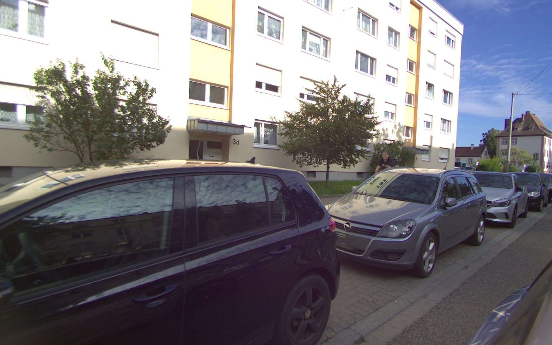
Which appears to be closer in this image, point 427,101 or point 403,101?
point 403,101

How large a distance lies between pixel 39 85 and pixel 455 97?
33173mm

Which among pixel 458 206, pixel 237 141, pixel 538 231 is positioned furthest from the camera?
pixel 237 141

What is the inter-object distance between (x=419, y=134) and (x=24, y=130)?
26.1 m

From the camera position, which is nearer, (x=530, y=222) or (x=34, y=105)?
(x=530, y=222)

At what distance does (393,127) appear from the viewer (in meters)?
22.3

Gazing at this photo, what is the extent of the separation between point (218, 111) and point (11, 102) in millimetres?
7323

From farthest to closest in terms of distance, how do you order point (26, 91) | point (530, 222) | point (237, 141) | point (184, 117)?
point (237, 141)
point (184, 117)
point (26, 91)
point (530, 222)

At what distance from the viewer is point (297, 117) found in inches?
515

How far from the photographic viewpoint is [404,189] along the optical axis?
19.9 ft

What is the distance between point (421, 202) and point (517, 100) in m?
39.9

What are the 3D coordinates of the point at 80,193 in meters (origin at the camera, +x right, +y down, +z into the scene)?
(-0.95, 0.12, 1.41)

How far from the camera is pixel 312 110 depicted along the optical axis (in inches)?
483

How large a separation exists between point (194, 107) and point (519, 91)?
38.3m

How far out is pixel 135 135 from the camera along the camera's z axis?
9.10 metres

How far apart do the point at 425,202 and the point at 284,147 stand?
8.49 meters

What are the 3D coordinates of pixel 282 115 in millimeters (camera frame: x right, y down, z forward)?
(573, -2845, 15564)

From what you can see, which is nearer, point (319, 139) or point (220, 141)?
point (319, 139)

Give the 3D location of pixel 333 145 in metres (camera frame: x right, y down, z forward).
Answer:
(2.70, -1.03, 12.68)

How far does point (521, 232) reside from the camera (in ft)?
23.1

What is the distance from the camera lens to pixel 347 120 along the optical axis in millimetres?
11431

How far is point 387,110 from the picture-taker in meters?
22.7

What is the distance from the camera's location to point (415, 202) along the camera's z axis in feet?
14.1
